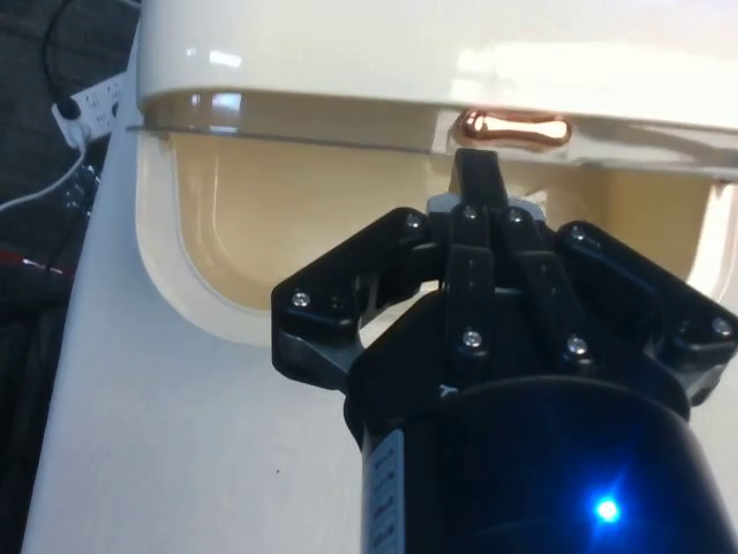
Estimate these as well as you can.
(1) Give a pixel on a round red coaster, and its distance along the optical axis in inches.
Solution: no round red coaster visible
(2) Please compare point (x=173, y=146) and point (x=647, y=191) and say which is nearer to the camera.
Solution: point (x=173, y=146)
(3) What's the camera depth reading for the copper handle (inches)? Leave out the unit.
Solution: 10.9
